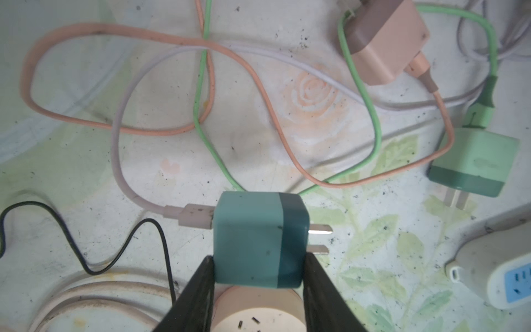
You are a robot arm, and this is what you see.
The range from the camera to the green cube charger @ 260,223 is 8 cm.
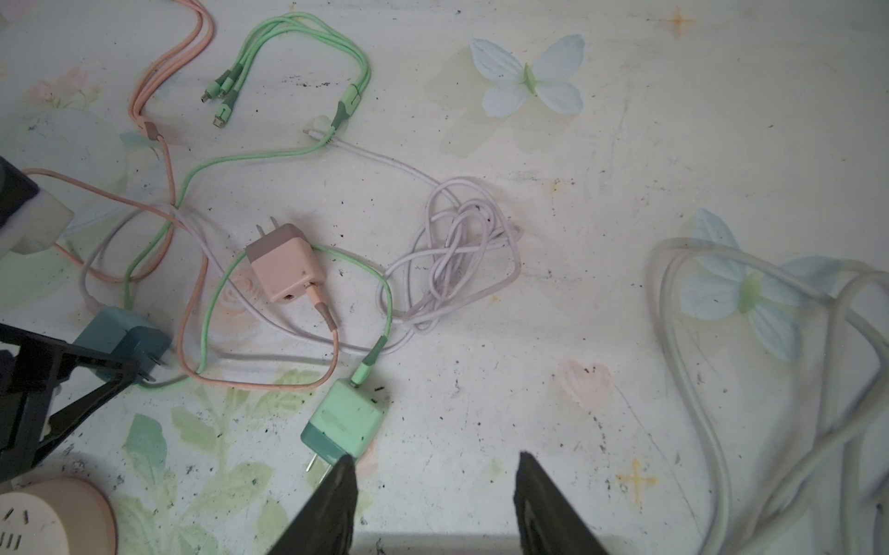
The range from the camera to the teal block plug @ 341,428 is 21 cm.
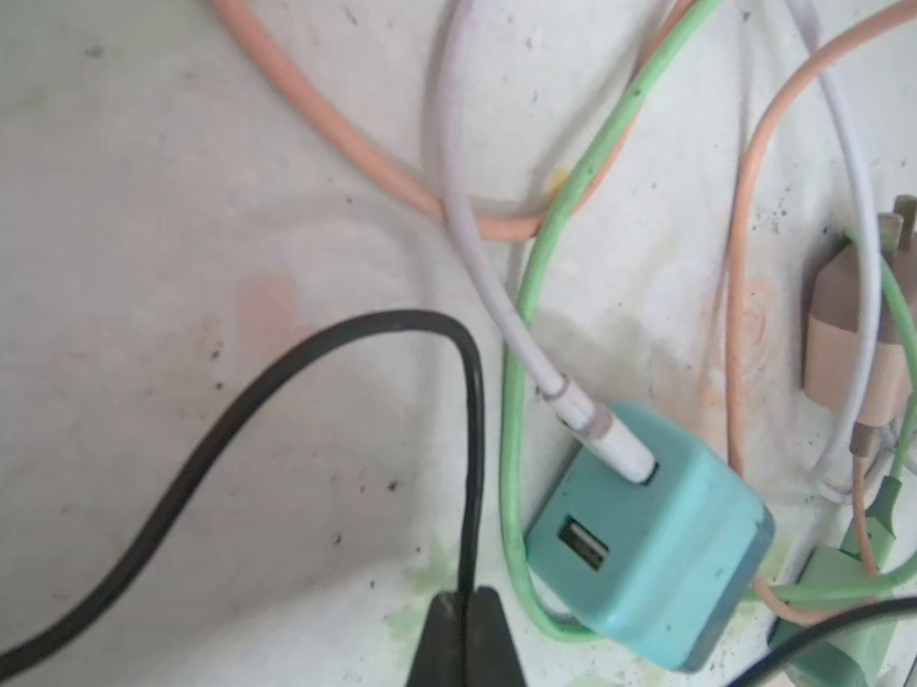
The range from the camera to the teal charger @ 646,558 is 11 cm.
